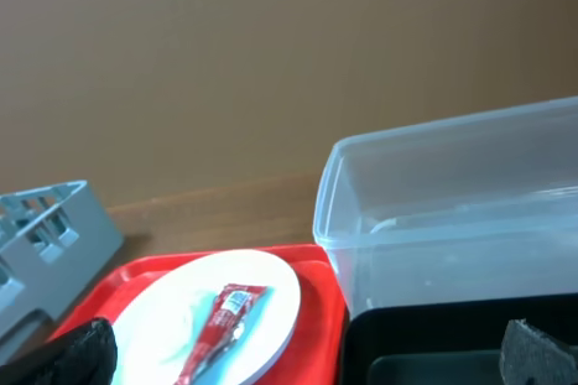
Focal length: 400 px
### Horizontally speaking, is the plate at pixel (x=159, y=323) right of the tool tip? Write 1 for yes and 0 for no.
0

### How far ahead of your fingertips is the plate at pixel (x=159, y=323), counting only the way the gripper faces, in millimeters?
The approach-axis offset between the TCP and the plate at pixel (x=159, y=323) is 231 mm.

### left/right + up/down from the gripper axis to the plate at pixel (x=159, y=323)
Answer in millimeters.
To line the gripper up with the plate at pixel (x=159, y=323) in its own frame, it should move 148 mm to the left and 211 mm down.

